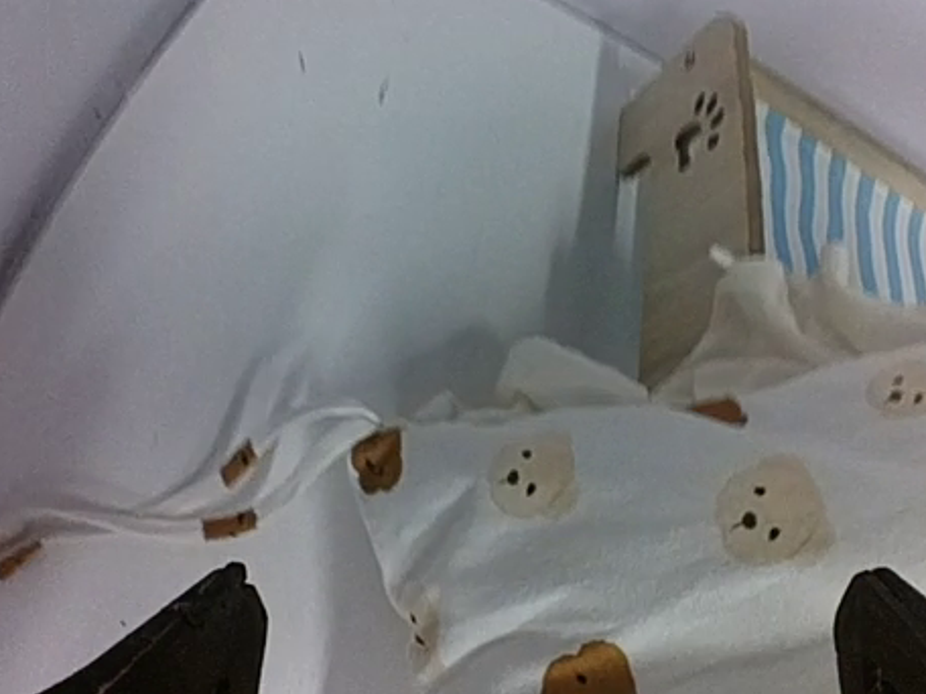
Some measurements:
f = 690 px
**Determine how far the end effector tips are from the paw-print board at pixel [693, 197]. Round it.**
about 36 centimetres

